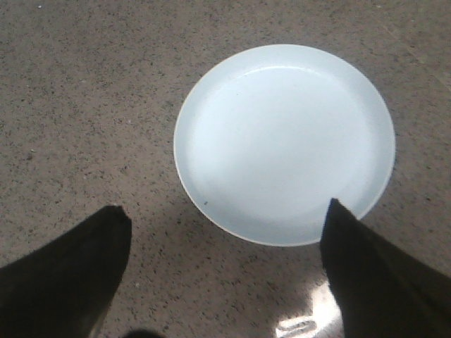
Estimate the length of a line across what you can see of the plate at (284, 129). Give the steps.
Actual size ≈ 18.3 cm
Opposite edges: (188, 195), (378, 93)
Size in pixels = √((378 − 188)² + (195 − 93)²) = 216 px
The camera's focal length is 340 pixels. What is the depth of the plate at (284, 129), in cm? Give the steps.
Distance = focal length × actual size / size in pixels = 340 × 18.3 / 216 = 28.8 cm
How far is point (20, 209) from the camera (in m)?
0.312
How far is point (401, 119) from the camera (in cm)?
31.1
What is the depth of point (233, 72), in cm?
32.4
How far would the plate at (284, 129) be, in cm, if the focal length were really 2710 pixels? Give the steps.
Distance = focal length × actual size / size in pixels = 2710 × 18.3 / 216 = 229.6 cm
